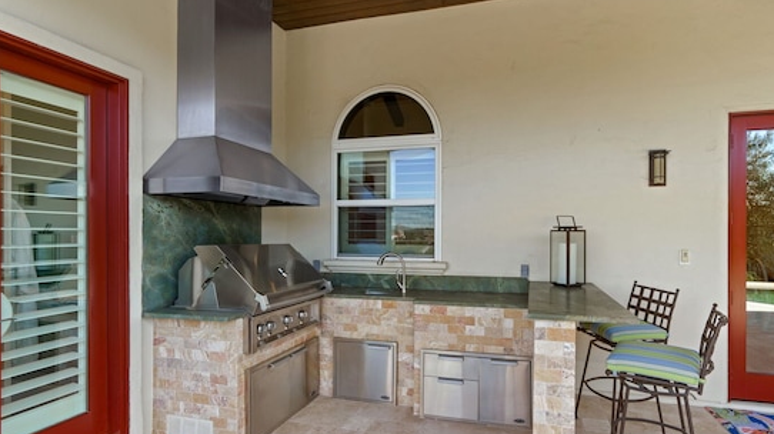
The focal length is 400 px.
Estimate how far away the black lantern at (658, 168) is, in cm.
322.5
